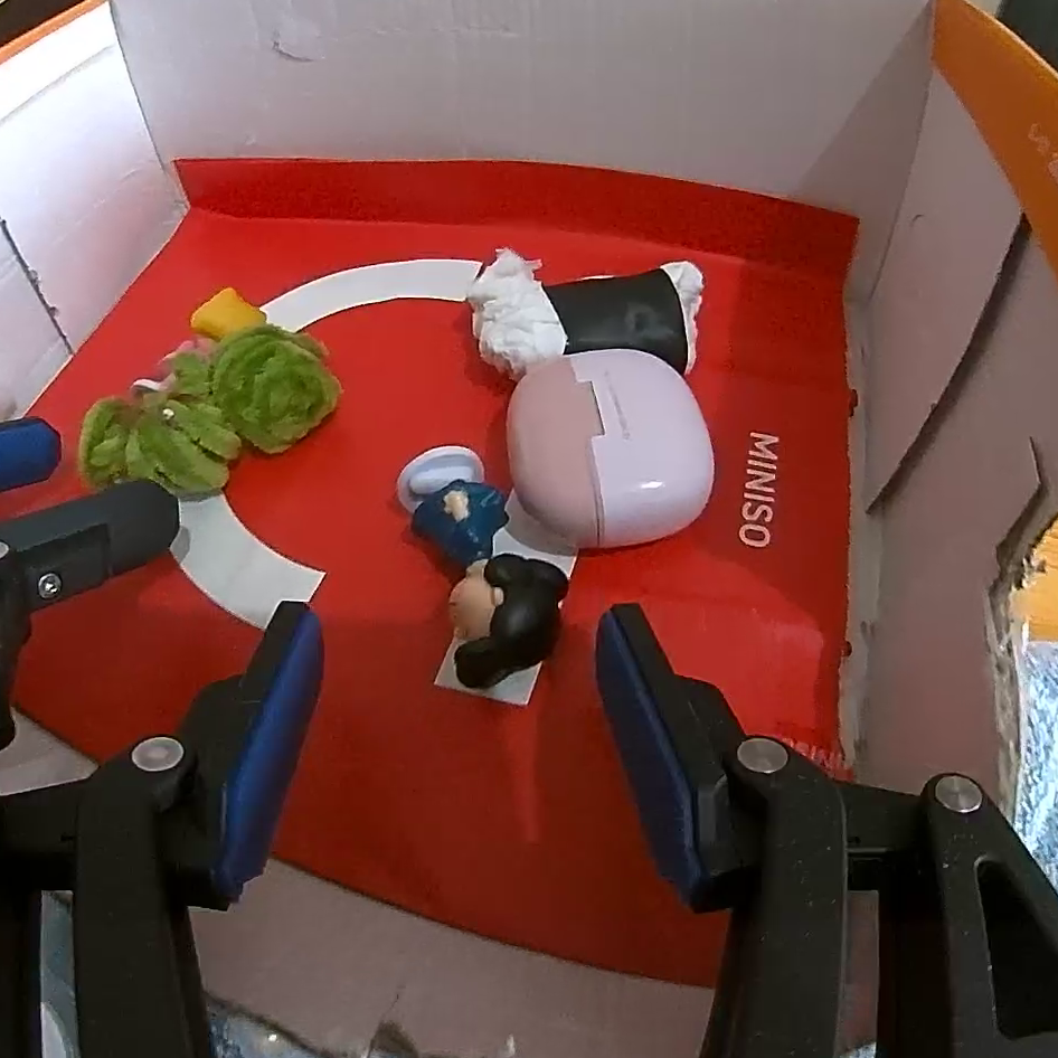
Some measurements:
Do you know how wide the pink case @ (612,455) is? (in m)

~0.044m

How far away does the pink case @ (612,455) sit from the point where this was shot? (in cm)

~14.0cm

